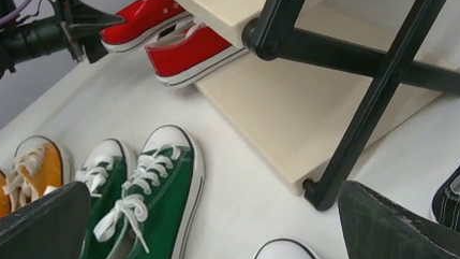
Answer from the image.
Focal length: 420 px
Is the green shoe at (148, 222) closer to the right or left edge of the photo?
left
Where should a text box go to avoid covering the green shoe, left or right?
right
